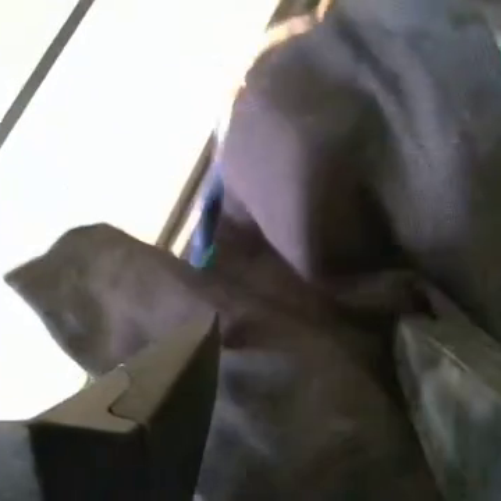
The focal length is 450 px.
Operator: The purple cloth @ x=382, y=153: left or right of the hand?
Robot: right
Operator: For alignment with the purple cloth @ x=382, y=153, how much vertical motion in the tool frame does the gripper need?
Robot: 4.1 cm up
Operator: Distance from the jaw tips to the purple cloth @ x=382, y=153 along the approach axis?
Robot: 1.1 cm
